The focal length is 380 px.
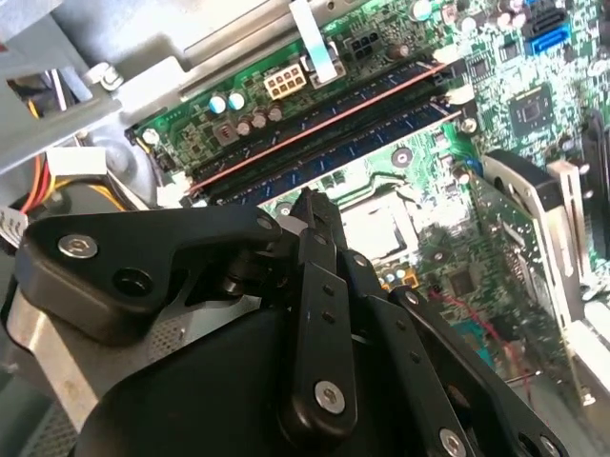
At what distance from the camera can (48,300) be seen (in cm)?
6.4

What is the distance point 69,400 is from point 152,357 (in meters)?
0.014

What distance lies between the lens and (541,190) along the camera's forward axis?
0.154 m

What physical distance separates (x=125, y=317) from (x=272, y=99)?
5.95 inches

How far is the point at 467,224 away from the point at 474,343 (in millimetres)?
90

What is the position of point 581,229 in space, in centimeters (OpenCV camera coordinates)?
(17.3, 0.1, 23.2)

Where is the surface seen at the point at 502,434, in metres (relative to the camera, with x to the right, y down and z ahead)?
(0.041, 0.043, 0.077)

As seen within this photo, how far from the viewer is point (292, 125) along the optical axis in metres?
0.190

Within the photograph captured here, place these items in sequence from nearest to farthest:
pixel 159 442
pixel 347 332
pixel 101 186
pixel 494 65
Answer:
1. pixel 159 442
2. pixel 347 332
3. pixel 494 65
4. pixel 101 186

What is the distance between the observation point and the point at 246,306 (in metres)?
0.105

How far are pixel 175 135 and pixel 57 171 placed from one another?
0.060 m

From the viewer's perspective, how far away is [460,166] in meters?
0.218

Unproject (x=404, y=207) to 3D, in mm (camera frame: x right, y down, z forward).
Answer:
(60, -12, 226)

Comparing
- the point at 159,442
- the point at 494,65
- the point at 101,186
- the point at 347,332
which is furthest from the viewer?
the point at 101,186

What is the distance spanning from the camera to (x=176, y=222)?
0.090 m

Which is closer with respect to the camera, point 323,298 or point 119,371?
point 119,371

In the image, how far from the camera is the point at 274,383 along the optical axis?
69 millimetres

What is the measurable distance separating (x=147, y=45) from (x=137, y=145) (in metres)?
0.054

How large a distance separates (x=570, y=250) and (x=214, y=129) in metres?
0.178

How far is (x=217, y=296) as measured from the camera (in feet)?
0.337

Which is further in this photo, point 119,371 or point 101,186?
point 101,186

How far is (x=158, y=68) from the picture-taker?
7.58 inches
